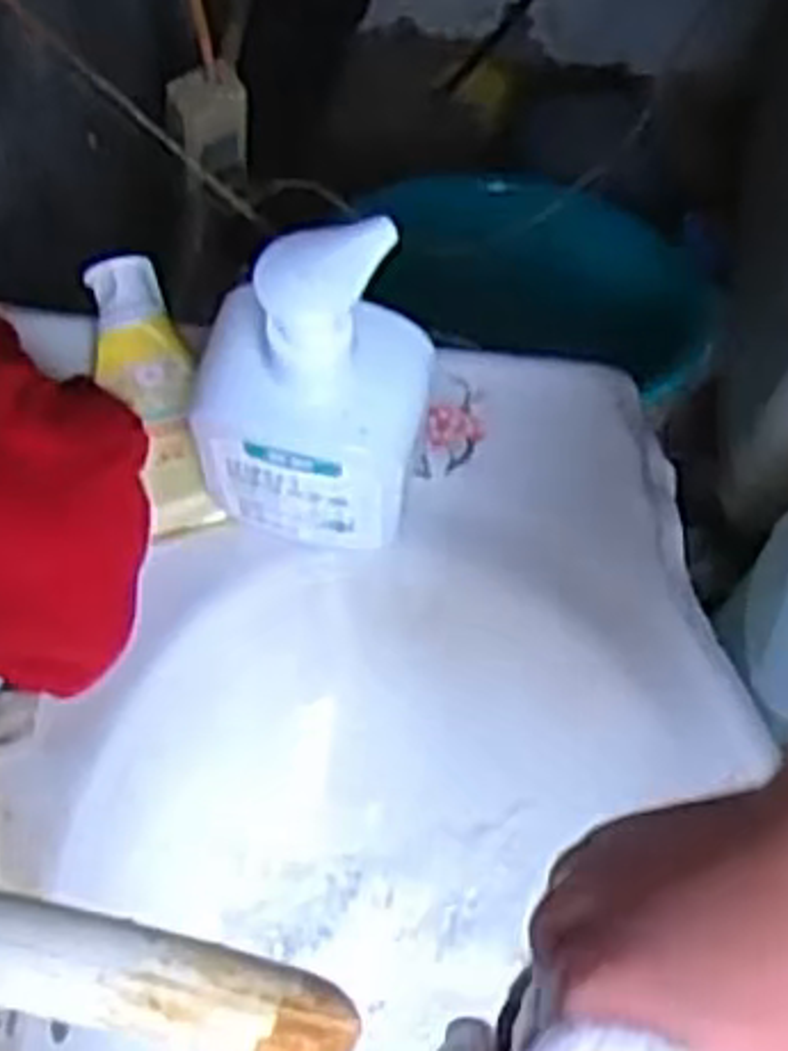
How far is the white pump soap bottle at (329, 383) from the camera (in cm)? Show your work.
Edge pixels: (320, 227), (320, 545)
True size ≈ 11.8 cm
Size in the image = 545 - 227 = 318 px
Focal length ≈ 1430 px
Depth = focal length × true size / size in the image = 1430 × 11.8 / 318 = 53.1 cm
